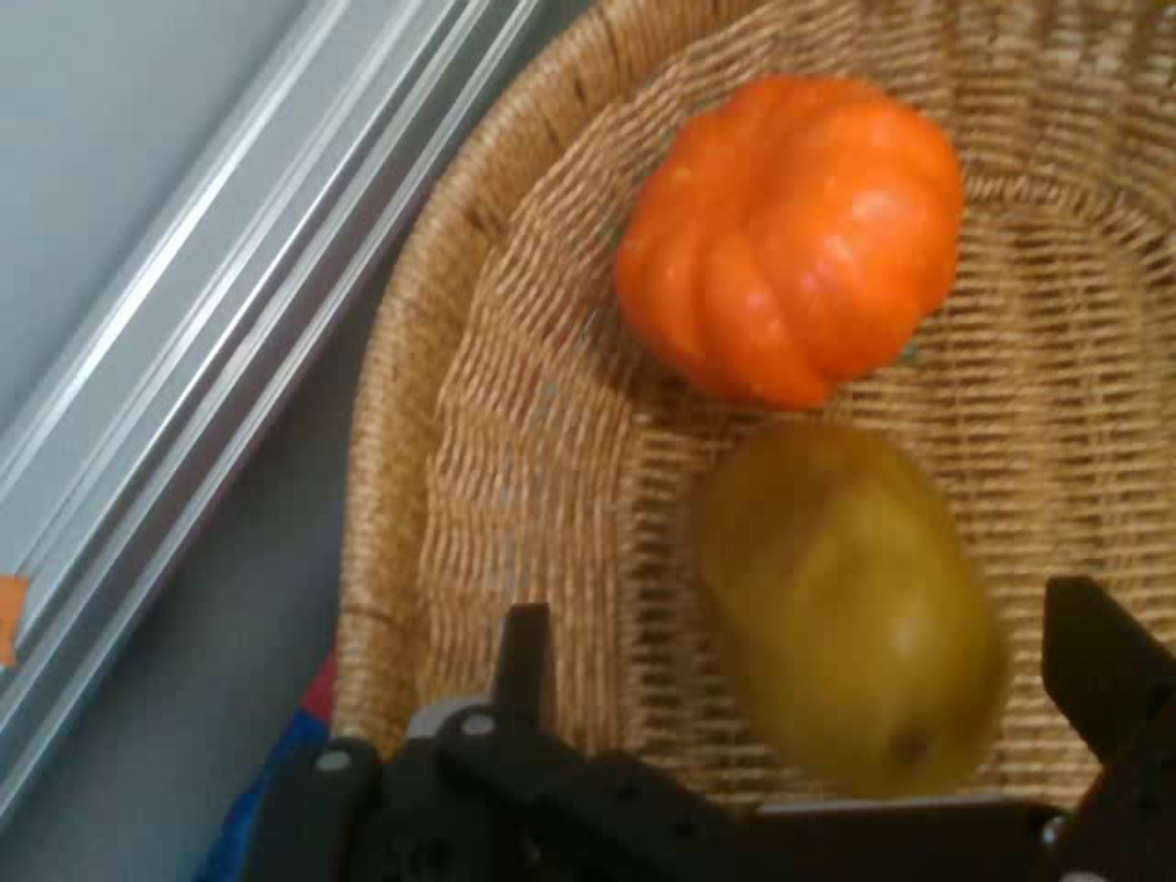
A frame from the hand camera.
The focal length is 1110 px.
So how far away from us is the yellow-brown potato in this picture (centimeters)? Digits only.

23.0

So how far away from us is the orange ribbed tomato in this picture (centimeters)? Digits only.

24.2

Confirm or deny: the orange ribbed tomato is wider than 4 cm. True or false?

True.

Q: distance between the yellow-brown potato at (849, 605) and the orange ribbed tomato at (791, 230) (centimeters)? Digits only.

8.1

